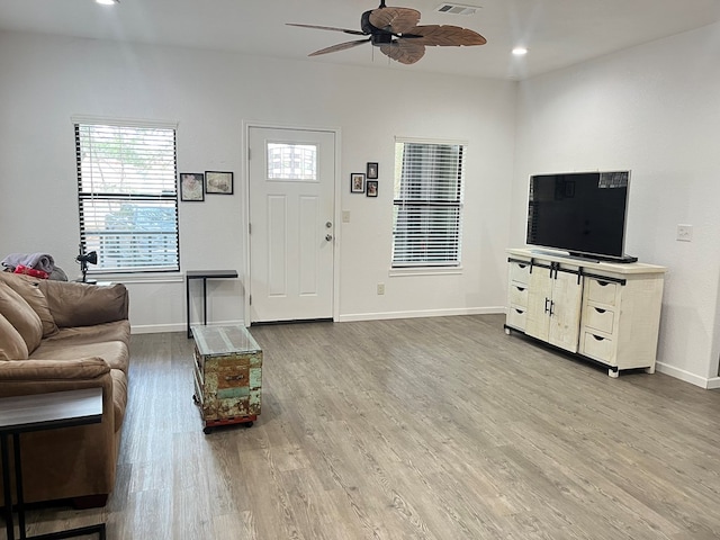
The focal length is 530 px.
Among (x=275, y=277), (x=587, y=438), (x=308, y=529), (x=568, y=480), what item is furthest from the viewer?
(x=275, y=277)

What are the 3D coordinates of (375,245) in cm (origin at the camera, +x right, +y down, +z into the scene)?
(17, -27, 593)

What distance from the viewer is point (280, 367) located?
4.29 metres

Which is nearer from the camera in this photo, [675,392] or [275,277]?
[675,392]

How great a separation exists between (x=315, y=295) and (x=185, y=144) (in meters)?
2.03

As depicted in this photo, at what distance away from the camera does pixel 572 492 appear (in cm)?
253

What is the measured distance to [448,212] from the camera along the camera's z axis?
20.3 ft

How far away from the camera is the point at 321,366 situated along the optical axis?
434cm

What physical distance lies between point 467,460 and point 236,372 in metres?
1.37

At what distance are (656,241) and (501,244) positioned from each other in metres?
2.14

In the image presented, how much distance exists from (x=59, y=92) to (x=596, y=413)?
5121 mm

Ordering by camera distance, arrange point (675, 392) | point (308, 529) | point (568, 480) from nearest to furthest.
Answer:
point (308, 529) < point (568, 480) < point (675, 392)

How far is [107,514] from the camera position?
226 centimetres

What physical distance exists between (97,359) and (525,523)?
76.7 inches

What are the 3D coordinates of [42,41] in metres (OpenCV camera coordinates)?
(-2.80, -2.02, 4.65)

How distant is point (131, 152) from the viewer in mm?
5039

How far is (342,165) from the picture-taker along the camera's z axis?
5684 mm

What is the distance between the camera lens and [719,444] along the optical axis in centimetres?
309

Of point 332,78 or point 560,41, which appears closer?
point 560,41

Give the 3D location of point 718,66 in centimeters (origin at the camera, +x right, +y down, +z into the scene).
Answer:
(265, -150, 391)

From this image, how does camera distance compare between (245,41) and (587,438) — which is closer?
(587,438)

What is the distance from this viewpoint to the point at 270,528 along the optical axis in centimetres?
220

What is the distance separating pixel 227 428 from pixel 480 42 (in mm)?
2664
